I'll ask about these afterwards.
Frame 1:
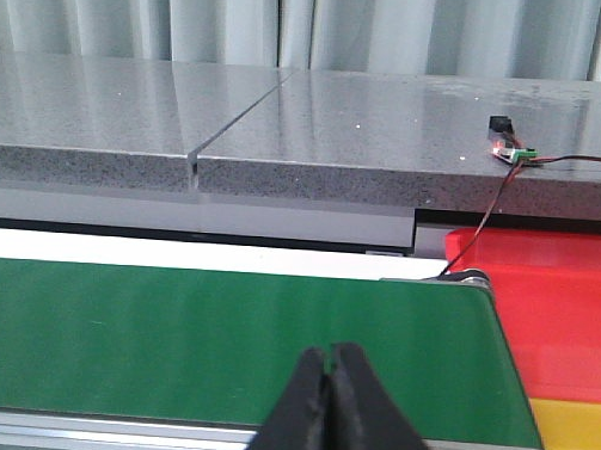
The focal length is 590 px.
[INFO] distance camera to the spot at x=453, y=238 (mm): 569
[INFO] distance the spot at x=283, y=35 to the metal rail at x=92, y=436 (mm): 997
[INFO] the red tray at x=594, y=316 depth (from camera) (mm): 496
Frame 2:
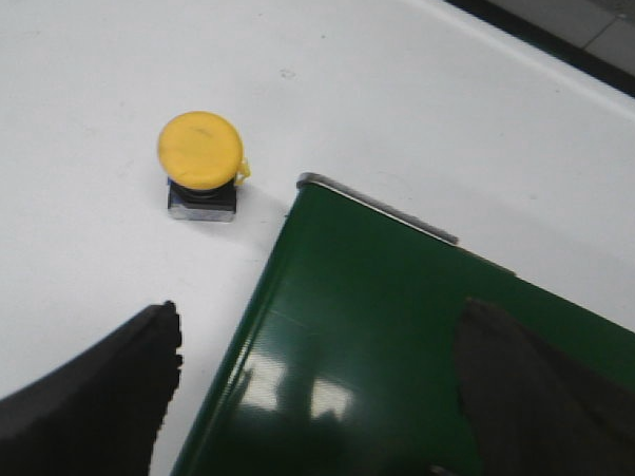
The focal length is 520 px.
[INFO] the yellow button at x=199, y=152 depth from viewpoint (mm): 233
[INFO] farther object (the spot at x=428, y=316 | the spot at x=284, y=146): spot at x=284, y=146
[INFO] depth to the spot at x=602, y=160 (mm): 365
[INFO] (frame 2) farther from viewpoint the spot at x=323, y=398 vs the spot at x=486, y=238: spot at x=486, y=238
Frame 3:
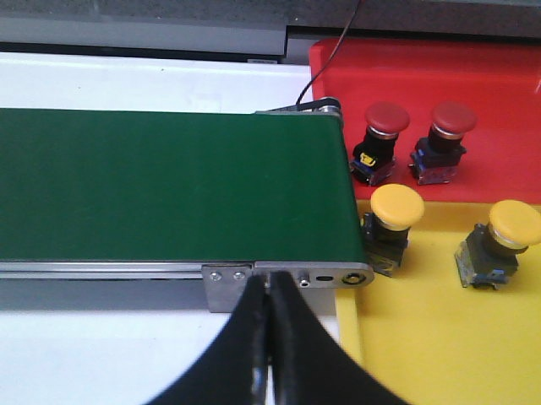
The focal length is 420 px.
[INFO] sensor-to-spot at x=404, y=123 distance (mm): 352
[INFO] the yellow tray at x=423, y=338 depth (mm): 312
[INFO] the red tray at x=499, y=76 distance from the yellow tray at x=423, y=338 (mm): 378
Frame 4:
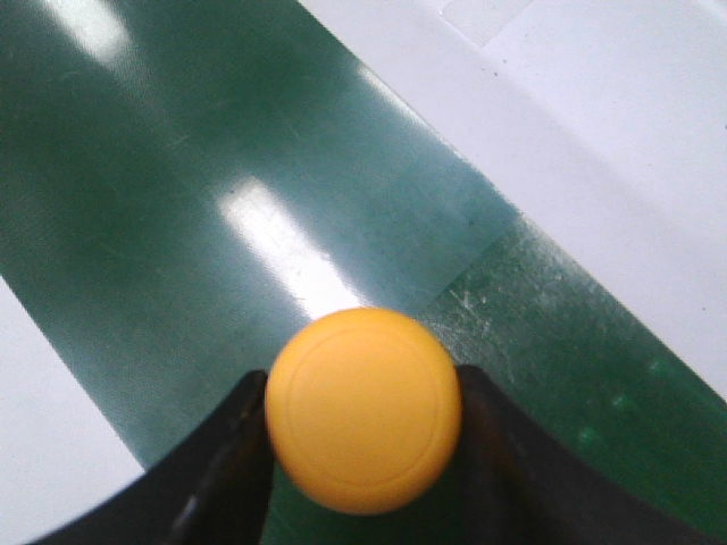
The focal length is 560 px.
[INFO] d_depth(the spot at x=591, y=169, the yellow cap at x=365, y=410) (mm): 167
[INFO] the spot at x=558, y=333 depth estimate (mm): 179
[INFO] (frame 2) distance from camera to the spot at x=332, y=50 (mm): 348
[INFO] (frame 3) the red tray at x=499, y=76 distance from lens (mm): 528
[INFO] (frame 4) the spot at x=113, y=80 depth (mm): 218
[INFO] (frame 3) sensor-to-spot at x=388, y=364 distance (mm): 299
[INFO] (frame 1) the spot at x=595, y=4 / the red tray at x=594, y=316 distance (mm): 806
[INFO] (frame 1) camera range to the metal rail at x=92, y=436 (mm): 287
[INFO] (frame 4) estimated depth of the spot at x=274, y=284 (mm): 193
